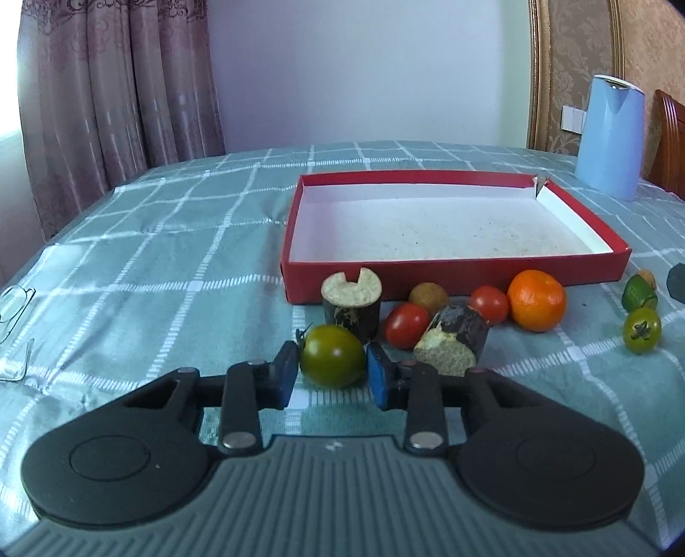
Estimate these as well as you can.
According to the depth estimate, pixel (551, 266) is 0.200 m from the camera.
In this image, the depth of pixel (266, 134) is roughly 1.196 m.
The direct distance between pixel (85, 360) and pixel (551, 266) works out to 0.350 m.
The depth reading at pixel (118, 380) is 0.159 m.
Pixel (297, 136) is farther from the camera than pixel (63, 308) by 0.960 m.
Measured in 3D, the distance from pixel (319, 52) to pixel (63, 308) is 1.147 m.
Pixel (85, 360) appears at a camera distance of 0.171 m.
